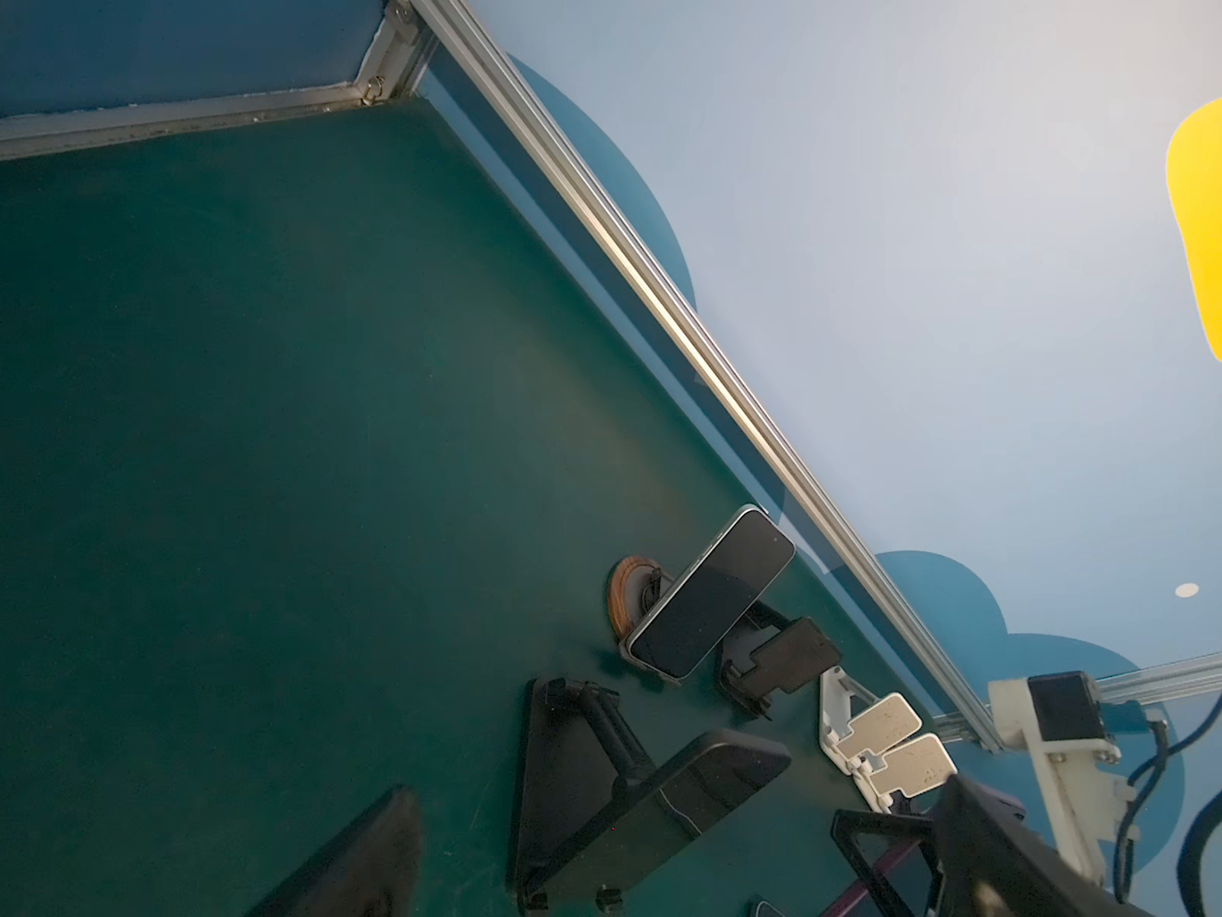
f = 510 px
How much does the phone measure along its longest side?

Probably 0.143 m.

Is it the phone or the black stand seen at (762, 663) that's closer to the camera?

The phone is nearer the lens.

